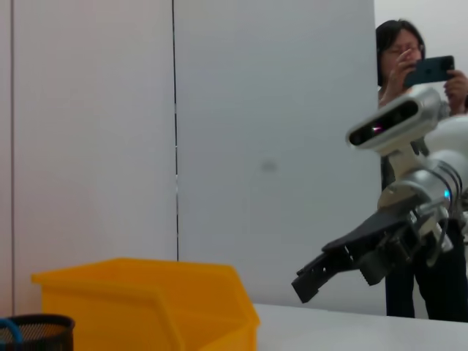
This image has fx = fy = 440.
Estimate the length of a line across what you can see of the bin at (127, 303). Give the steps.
Actual size ~ 23.4 cm
Edge pixels: (42, 304), (251, 304)
Size in pixels = 251 - 42 = 209 px
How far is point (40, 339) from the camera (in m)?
0.327
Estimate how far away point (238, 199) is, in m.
0.881
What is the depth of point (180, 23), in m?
0.932
